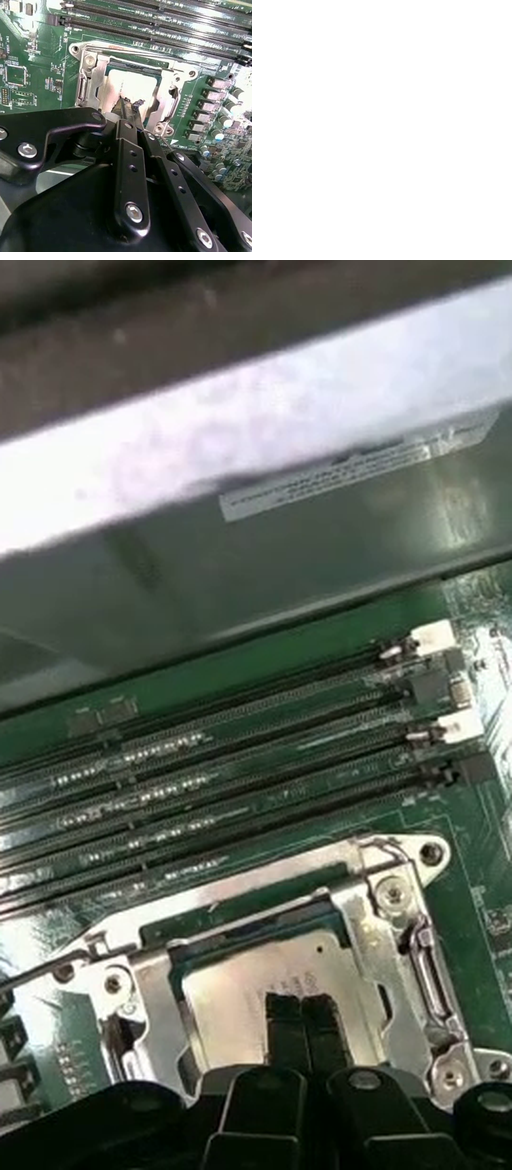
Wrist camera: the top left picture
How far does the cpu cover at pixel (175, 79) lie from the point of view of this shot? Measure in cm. 16.8 centimeters.
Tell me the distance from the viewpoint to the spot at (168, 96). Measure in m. 0.165 meters.
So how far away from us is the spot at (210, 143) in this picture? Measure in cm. 20.8 centimeters.
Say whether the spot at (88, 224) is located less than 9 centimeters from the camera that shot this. Yes.
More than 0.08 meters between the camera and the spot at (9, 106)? Yes.
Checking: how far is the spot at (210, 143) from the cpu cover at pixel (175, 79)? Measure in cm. 8.0 centimeters.
